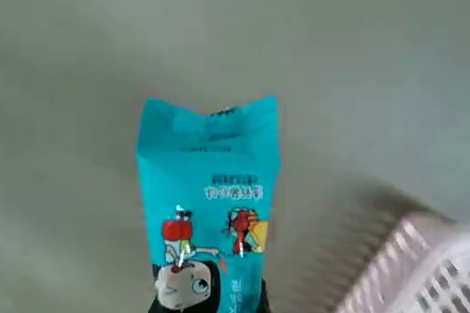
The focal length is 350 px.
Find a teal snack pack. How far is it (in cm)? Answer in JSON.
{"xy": [209, 167], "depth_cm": 10.9}
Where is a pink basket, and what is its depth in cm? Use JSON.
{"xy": [434, 300], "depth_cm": 42.5}
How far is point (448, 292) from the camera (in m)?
0.421
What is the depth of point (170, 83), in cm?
44.9
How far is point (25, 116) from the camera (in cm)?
49.4
